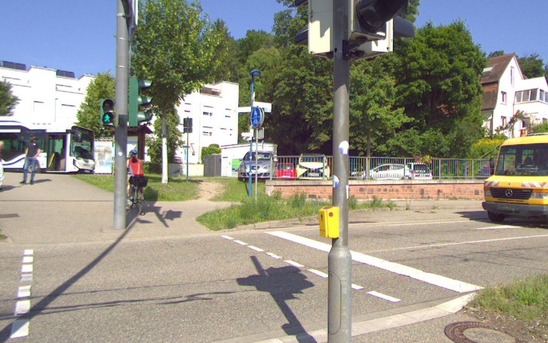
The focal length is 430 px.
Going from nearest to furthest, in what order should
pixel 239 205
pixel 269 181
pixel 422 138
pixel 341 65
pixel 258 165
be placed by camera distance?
pixel 341 65
pixel 239 205
pixel 269 181
pixel 258 165
pixel 422 138

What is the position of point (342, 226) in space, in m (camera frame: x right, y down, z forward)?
(1.65, 1.27, 10.23)

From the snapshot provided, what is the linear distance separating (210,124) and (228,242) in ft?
177

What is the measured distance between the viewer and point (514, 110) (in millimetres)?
35630

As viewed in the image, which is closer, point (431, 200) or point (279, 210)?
point (279, 210)

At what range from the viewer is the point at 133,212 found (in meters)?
11.4

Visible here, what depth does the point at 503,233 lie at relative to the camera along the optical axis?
966 centimetres

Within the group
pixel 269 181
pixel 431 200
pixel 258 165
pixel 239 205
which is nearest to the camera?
pixel 239 205

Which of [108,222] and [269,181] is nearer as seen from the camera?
[108,222]

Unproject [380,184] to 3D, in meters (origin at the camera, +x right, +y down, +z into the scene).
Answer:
(4.93, 0.57, 19.80)

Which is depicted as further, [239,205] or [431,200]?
[431,200]

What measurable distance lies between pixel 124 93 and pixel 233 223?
3.90 metres

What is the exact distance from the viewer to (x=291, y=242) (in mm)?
8176

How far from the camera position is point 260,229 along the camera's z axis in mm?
9528

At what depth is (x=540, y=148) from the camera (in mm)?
14257

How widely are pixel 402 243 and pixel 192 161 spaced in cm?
4892

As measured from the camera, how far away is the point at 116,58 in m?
9.93

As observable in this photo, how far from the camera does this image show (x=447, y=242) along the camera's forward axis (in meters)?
8.33

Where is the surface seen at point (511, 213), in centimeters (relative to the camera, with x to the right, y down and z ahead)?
(799, 135, 1425)

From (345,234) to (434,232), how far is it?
211 cm

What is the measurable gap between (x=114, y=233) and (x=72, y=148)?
16955 mm

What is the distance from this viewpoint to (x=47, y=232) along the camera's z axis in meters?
8.82

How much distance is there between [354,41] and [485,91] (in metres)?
44.9
